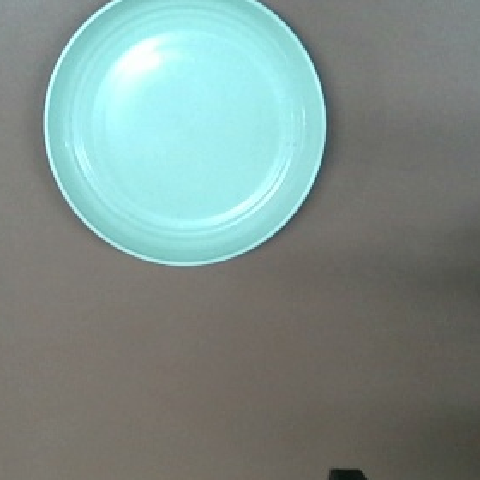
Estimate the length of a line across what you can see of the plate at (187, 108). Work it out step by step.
Physical span ≈ 20.0 cm
Opposite edges: (45, 123), (324, 123)
Apparent span = 324 − 45 = 279 px
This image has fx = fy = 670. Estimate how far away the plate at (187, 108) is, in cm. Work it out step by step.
Distance = focal length × physical span / apparent span = 670 × 20.0 / 279 = 48.0 cm
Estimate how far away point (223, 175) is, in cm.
49.9
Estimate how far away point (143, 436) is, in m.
0.576
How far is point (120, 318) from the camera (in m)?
0.545
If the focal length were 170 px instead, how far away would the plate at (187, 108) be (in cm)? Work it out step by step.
Distance = focal length × physical span / apparent span = 170 × 20.0 / 279 = 12.2 cm
